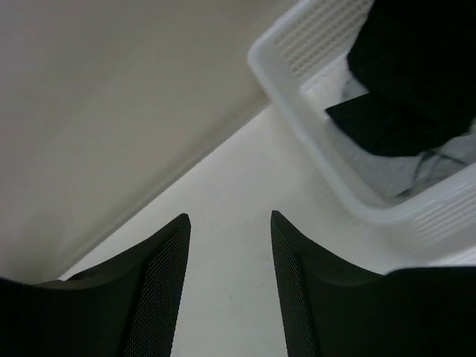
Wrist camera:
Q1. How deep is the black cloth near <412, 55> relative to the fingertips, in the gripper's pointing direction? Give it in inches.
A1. Approximately 9.9 inches

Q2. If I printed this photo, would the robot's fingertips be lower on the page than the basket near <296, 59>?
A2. Yes

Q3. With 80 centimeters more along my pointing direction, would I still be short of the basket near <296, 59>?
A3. No

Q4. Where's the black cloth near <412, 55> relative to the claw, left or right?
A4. Right

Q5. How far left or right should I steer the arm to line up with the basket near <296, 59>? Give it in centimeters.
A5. 9.5 centimeters right

